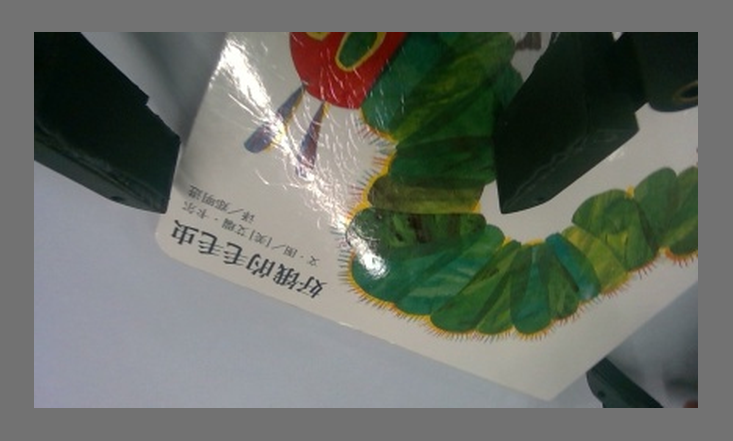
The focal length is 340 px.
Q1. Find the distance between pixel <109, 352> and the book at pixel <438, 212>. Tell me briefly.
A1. Somewhere around 0.149 m.

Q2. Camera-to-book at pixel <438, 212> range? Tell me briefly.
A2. Roughly 0.108 m from the viewpoint.

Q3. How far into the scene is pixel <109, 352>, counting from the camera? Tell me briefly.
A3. Roughly 0.144 m from the viewpoint.

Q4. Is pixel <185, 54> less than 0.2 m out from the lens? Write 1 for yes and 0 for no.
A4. 1

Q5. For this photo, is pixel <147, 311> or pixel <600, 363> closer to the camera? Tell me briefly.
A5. That's pixel <147, 311>.

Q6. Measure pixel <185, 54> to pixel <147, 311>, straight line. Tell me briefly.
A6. About 0.100 m apart.

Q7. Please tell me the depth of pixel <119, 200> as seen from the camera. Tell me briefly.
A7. The depth is 0.077 m.

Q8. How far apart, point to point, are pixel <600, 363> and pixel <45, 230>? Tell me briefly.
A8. They're about 0.232 m apart.

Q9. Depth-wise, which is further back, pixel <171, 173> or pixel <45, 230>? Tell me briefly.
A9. Farther: pixel <45, 230>

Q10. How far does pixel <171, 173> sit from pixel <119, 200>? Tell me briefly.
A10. Around 0.012 m, point to point.

